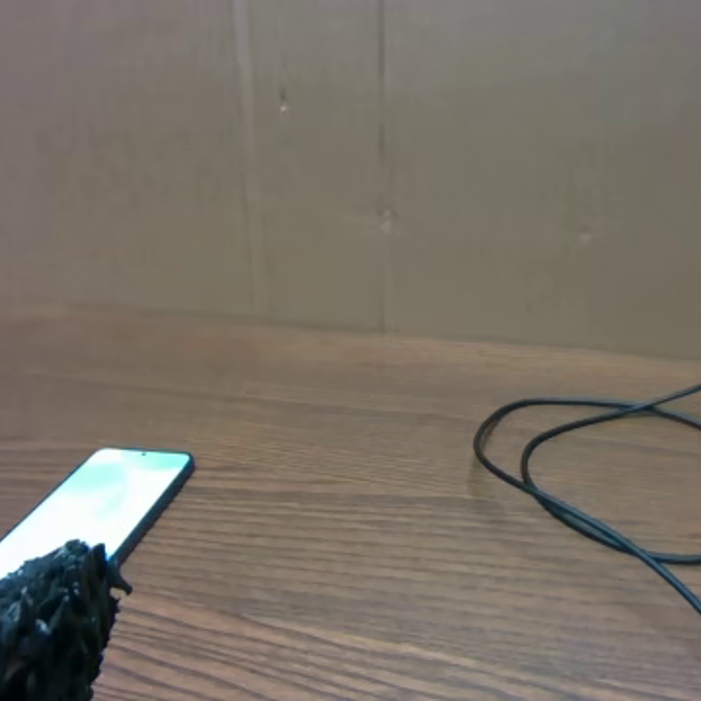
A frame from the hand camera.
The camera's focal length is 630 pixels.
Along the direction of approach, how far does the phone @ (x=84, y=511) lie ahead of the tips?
Looks like 23.5 cm.
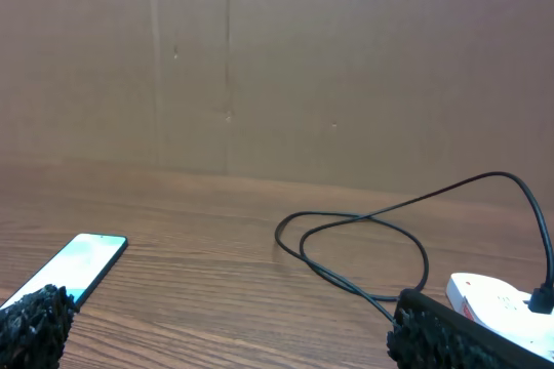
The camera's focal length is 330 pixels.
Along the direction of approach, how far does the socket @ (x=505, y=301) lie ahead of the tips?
Looks like 14.0 cm.
